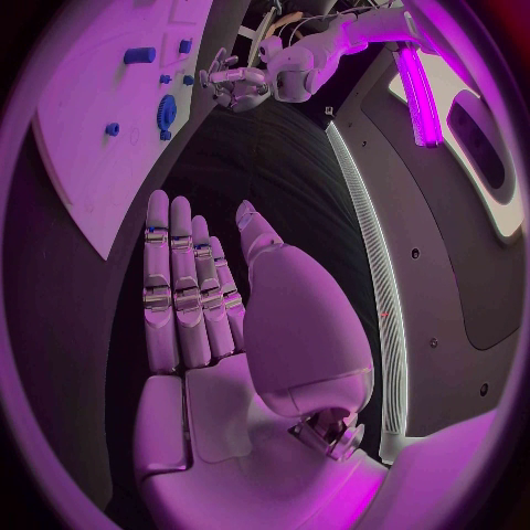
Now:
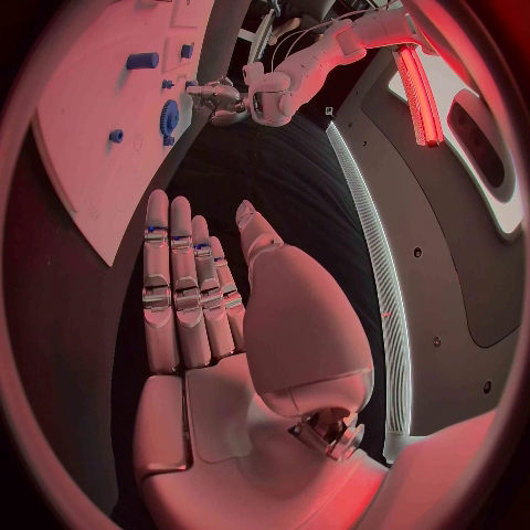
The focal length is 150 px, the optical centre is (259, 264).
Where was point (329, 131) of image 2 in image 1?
[329, 131]
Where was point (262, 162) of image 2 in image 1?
[261, 160]
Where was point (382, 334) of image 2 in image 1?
[379, 334]
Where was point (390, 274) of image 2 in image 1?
[388, 275]
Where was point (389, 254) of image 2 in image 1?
[386, 255]
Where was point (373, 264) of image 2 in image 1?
[371, 265]
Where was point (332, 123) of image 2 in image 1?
[332, 123]
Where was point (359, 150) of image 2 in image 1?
[359, 151]
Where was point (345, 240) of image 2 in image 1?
[343, 240]
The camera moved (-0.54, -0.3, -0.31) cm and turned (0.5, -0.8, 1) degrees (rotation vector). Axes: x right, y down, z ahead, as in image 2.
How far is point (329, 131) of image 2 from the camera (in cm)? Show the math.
In image 1: (329, 131)
Lens distortion: too large to triangulate
Depth by eye ≈ 236.1 cm
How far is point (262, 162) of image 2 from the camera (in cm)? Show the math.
In image 1: (261, 160)
Lens distortion: too large to triangulate
Depth by eye ≈ 107.2 cm
